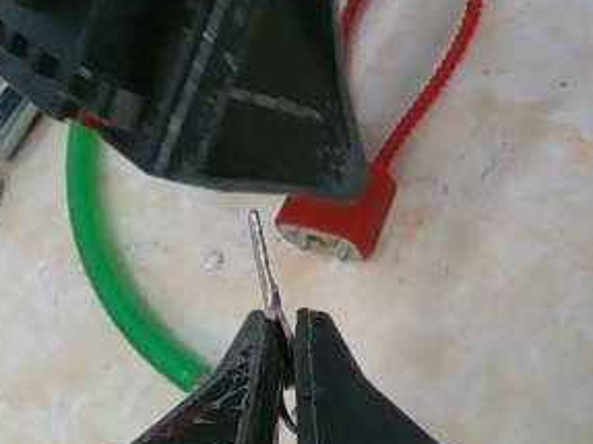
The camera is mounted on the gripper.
Operator: how far away is the point at (108, 257) from the camera in this shot
Use cm.
Robot: about 34.4cm
Operator: Tell me how far into the scene the point at (356, 426) sits, measured from the camera. Use cm.
Robot: about 9.0cm
Operator: What's nearer the camera in this picture, the point at (381, 32) or the point at (362, 279)?
Robot: the point at (362, 279)
Operator: need distance the point at (108, 257) to the point at (170, 248)
Use cm.
Robot: about 2.9cm
Operator: Not the pixel distance, the real one: how far is the point at (362, 279) from the point at (381, 32)? Use cm.
Robot: about 10.7cm
Operator: How far is the point at (170, 248) from where the picture was taken? Use cm.
Robot: about 33.6cm
